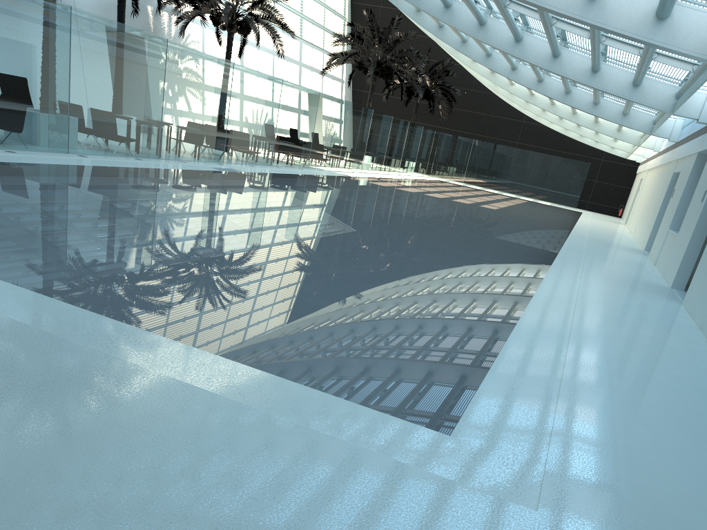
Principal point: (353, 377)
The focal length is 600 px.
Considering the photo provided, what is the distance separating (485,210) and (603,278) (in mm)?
11228

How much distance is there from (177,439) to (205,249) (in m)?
4.47

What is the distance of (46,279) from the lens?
480cm

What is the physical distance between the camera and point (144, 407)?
3.08 m

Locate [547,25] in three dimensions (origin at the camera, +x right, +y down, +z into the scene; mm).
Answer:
(3614, -6531, 11192)

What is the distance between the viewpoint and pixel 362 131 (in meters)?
26.0

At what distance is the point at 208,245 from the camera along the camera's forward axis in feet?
23.3

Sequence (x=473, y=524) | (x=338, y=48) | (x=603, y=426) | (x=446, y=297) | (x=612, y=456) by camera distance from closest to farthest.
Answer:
(x=473, y=524) → (x=612, y=456) → (x=603, y=426) → (x=446, y=297) → (x=338, y=48)

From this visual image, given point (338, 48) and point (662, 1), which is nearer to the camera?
point (662, 1)

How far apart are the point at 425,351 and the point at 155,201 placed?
614cm

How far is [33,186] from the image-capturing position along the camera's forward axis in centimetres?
837

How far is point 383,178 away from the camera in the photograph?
26.9 m

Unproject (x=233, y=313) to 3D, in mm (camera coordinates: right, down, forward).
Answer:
(-980, -518, 4924)

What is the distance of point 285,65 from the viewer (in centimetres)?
3154

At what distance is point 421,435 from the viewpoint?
350 cm

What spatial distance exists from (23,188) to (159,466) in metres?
7.22

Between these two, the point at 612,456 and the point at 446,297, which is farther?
the point at 446,297

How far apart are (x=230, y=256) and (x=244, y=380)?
3463mm

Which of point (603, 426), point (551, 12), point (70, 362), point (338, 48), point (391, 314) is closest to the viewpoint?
point (70, 362)

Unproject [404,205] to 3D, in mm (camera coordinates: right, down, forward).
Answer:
(1438, -4802, 16831)

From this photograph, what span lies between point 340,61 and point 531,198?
48.9 feet

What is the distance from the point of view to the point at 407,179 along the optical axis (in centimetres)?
3052

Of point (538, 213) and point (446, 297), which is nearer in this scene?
point (446, 297)
